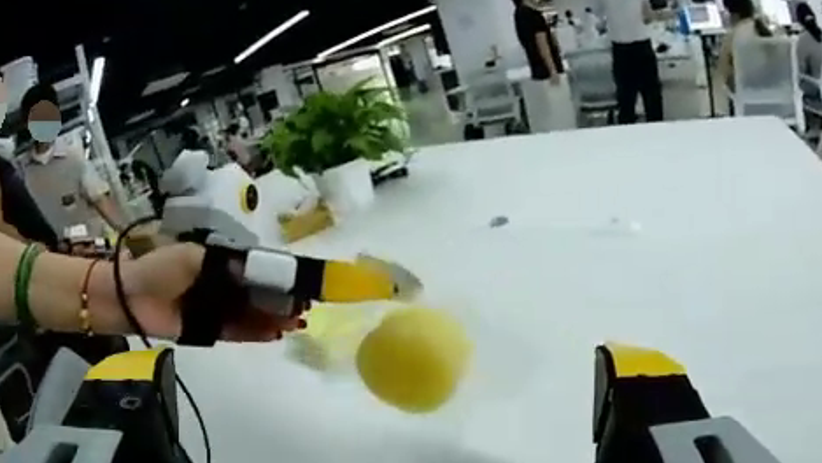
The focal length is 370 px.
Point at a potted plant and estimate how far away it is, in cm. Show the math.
Position in the image: (340, 130)
Edge pixels: (312, 175), (381, 86)
Size in the image = sqrt((381 - 312)^2 + (175 - 86)^2) = 113 px
Real size ≈ 29.4 cm
Depth = focal length * real size / size in the image = 370 * 29.4 / 113 = 96.3 cm
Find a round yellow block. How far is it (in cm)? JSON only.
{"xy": [411, 362], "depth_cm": 21.8}
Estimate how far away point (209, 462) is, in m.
0.289
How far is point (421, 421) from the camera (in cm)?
30.0
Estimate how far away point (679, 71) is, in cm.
206.6
